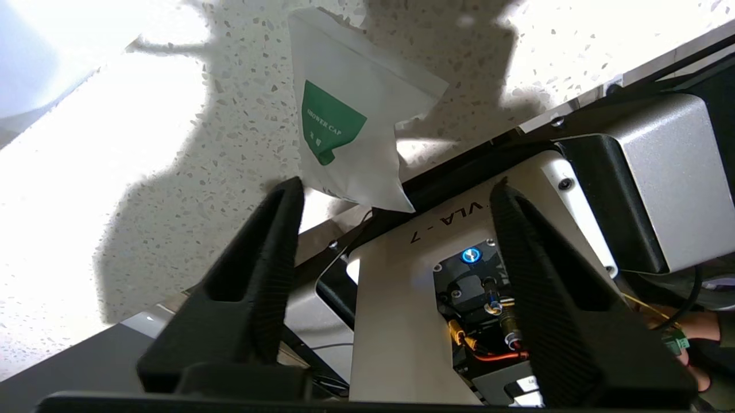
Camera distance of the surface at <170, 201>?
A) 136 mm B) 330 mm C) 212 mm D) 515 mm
C
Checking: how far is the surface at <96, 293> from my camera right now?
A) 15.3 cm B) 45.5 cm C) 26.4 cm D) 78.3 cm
C
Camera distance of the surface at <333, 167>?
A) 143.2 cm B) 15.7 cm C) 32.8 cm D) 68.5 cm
B
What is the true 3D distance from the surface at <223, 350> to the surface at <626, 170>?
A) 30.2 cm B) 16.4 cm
A
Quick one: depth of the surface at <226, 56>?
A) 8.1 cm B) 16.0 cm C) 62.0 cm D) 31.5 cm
B
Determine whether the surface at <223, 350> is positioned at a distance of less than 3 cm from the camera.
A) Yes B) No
B
